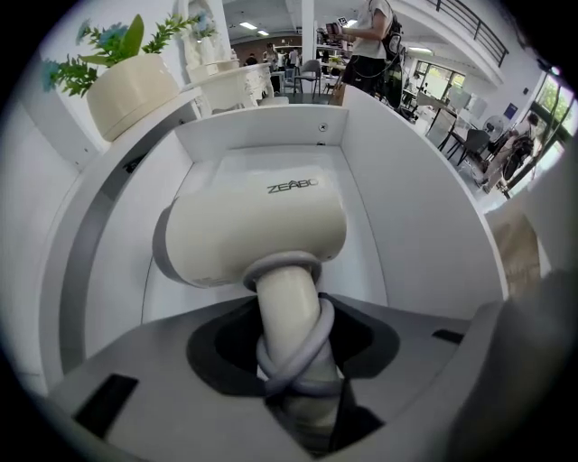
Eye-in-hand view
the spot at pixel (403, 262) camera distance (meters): 0.093
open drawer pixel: (263, 136)
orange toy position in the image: No orange toy in view.
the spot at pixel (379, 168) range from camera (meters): 0.117
